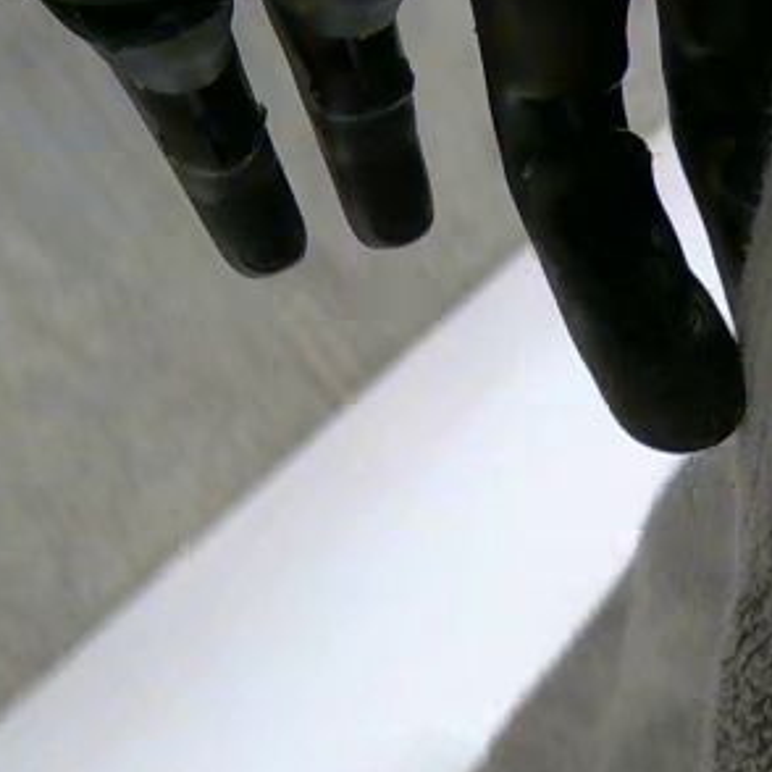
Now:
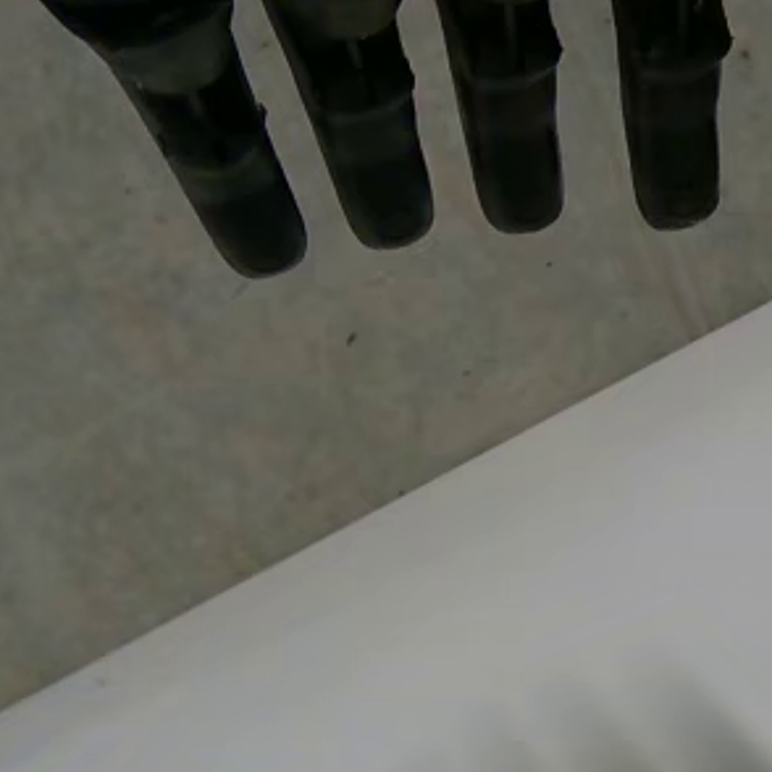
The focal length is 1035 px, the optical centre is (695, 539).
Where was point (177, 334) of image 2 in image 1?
out of view
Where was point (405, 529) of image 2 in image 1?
[93, 690]
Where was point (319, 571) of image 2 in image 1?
[2, 766]
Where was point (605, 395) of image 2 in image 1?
[265, 489]
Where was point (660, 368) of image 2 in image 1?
[315, 448]
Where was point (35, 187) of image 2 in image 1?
out of view
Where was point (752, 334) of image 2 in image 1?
[399, 393]
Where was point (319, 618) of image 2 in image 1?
out of view
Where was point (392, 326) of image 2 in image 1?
[4, 480]
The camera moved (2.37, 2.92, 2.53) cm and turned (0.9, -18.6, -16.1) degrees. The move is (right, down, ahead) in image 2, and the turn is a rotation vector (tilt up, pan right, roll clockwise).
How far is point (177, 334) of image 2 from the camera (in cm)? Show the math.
Same point in image 1: out of view, so can't triangulate
Depth by eye: about 58.7 cm
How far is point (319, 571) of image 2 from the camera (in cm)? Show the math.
Same point in image 1: (2, 766)
Lens distortion: too large to triangulate
Depth by eye: about 58.6 cm
